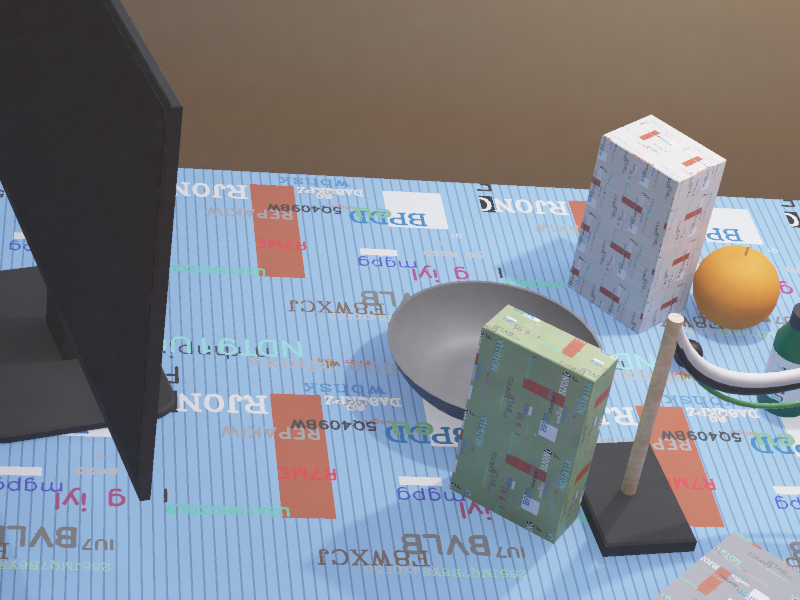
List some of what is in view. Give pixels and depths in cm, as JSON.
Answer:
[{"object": "box", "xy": [531, 422], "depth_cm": 150.4}]

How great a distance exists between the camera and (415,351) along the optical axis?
1.701m

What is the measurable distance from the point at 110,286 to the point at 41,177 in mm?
198

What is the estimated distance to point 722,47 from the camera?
2.055 metres

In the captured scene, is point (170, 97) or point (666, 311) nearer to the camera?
point (170, 97)

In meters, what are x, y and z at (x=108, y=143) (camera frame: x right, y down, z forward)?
(-0.205, -0.110, 1.371)

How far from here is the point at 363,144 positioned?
2076 millimetres

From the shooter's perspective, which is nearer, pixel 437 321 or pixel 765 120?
pixel 437 321

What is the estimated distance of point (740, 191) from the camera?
217.1 cm

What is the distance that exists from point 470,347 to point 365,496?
0.224 metres

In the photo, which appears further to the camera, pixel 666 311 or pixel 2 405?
pixel 666 311

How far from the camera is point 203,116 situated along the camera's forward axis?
2033mm

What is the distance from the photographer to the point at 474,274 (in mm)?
1837

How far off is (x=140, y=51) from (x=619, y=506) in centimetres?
56.6

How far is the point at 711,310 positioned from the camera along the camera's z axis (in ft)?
5.881

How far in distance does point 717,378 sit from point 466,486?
0.220 meters

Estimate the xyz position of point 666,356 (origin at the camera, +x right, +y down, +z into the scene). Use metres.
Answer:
(0.206, 0.044, 1.503)

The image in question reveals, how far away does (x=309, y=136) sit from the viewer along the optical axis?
206.3cm
